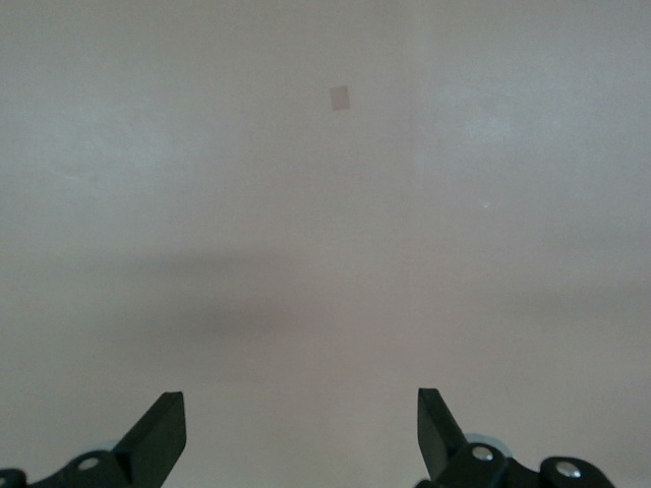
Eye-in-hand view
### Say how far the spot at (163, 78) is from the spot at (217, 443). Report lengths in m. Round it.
0.55

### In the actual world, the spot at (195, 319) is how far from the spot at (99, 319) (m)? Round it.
0.15

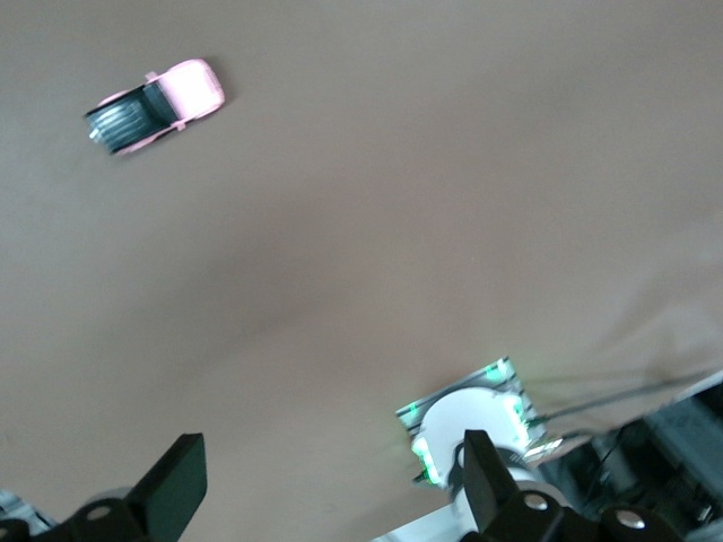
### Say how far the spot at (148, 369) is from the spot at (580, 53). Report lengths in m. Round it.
0.67

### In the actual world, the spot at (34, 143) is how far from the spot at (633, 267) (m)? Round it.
0.77

